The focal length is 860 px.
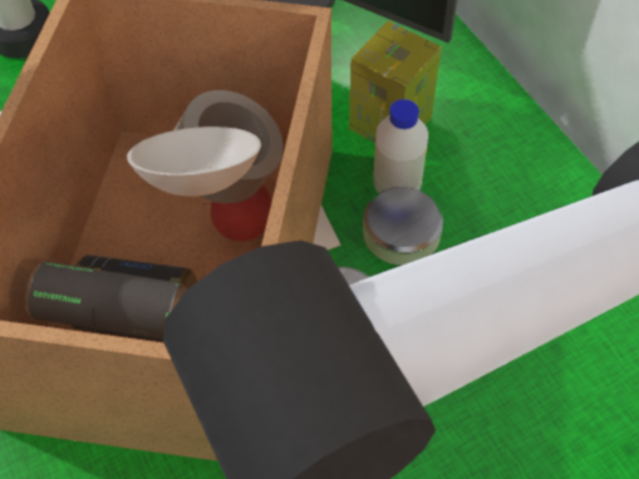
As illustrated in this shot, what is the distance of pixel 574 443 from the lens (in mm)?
813

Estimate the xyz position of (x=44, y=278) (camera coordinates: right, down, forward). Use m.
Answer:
(-0.242, 0.035, 0.775)

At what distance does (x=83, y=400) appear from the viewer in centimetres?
72.9

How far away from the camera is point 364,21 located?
112.5 centimetres

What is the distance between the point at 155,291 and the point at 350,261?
238 mm

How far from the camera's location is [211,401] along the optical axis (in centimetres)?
30.5

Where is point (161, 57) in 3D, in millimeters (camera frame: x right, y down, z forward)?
(-165, -191, 905)

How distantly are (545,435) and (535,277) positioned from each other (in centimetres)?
49.0

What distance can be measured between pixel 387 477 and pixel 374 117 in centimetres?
68.4

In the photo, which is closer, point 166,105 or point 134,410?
point 134,410

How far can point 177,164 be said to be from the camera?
2.658 feet

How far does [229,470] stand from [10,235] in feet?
1.78

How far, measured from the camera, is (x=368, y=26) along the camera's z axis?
1120 millimetres

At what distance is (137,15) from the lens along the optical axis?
0.86 meters

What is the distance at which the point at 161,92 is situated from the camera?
3.125 feet
